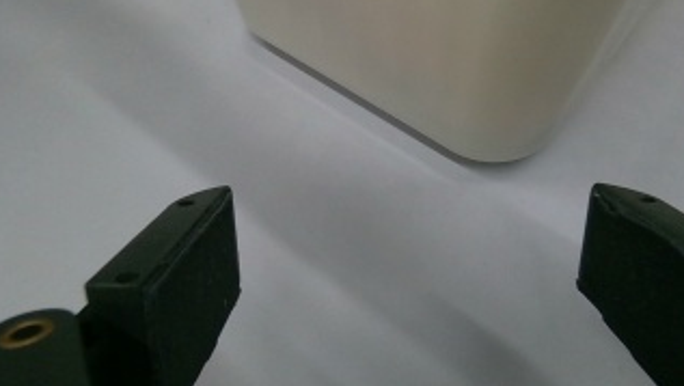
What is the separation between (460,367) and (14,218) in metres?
0.141

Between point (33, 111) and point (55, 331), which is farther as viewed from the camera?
point (33, 111)

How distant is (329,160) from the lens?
0.158 m

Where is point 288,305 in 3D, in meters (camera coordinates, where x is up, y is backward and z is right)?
(-0.031, -0.132, -0.015)

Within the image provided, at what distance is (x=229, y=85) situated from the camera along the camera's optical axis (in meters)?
0.179

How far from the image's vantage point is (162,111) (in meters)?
0.173

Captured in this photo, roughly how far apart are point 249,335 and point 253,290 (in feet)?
0.042

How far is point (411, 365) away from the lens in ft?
0.400

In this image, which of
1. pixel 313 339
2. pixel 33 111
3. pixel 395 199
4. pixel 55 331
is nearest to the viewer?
pixel 55 331

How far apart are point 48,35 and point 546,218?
20.6 cm

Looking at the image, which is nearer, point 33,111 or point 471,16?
point 471,16

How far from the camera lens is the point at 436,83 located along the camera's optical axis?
0.127m

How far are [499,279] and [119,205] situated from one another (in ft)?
0.390

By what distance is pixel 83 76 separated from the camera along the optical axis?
0.184 meters

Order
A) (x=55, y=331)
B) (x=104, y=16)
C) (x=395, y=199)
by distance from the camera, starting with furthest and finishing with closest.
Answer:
(x=104, y=16) > (x=395, y=199) > (x=55, y=331)

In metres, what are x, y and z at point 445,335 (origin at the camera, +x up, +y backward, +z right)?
(-0.038, -0.126, 0.028)

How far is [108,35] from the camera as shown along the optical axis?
197mm

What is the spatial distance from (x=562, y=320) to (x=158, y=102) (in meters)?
0.153

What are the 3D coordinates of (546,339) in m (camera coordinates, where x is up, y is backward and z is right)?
(-0.039, -0.123, 0.055)

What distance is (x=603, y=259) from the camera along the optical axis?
0.090m

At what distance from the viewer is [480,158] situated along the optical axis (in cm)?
14.4

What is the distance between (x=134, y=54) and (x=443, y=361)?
6.38 inches

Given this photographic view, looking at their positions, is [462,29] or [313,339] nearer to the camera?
[462,29]
